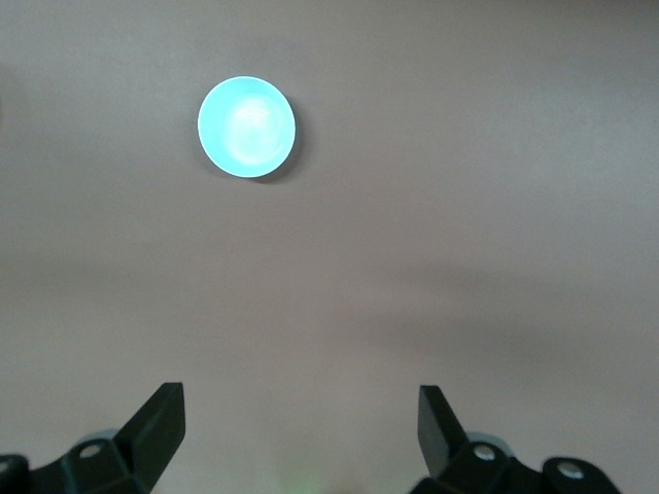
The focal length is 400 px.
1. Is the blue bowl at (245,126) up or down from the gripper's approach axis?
up
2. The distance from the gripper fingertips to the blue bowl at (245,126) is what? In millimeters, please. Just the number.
437
